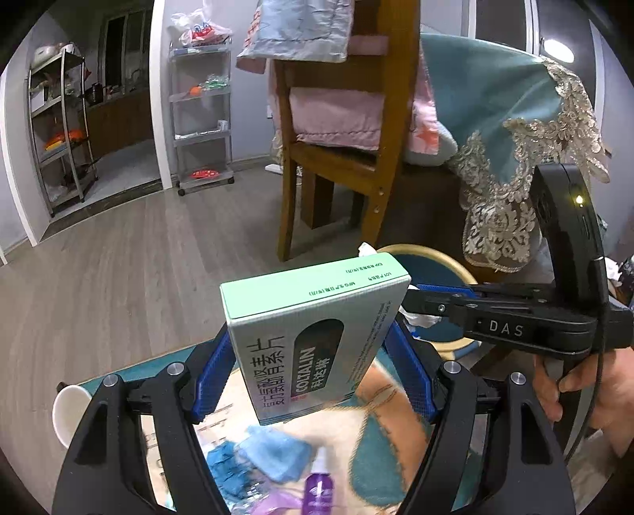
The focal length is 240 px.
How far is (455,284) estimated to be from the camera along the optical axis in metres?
0.469

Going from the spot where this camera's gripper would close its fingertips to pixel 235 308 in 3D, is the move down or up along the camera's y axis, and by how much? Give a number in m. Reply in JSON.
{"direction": "up", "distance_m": 0.019}

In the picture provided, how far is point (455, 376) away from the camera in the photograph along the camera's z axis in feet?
0.221

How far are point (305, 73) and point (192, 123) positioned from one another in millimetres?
1075

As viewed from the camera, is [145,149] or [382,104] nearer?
[382,104]

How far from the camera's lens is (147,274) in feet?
2.432

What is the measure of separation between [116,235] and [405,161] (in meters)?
1.249

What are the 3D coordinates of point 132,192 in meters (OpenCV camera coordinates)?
(-1.231, -0.454, 1.272)

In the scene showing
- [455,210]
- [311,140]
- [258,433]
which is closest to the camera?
[258,433]

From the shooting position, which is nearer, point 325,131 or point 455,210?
point 325,131

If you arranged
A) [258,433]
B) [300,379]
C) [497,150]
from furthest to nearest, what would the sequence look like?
[497,150] > [258,433] > [300,379]

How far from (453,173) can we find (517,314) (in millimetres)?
541

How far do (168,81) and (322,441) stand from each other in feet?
5.243

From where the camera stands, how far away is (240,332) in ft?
0.244

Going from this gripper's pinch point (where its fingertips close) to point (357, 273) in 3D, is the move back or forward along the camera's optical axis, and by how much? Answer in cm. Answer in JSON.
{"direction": "back", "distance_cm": 4.1}

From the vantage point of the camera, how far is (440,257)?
488 millimetres

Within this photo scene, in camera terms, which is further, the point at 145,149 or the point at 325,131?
the point at 145,149

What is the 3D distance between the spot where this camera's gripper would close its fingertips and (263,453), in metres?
0.199

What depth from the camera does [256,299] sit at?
0.078 meters

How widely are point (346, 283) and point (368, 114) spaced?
40.3 cm

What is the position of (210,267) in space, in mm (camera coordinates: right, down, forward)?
(-362, 29, 799)

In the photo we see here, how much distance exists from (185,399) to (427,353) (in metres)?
0.090

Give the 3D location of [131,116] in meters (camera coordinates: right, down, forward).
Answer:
(-2.279, -1.778, 1.996)

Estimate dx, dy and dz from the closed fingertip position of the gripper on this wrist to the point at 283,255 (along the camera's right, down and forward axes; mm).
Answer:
(-104, -49, 708)

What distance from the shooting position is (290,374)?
102mm

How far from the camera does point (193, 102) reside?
3.505 feet

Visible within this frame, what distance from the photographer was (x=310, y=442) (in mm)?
239
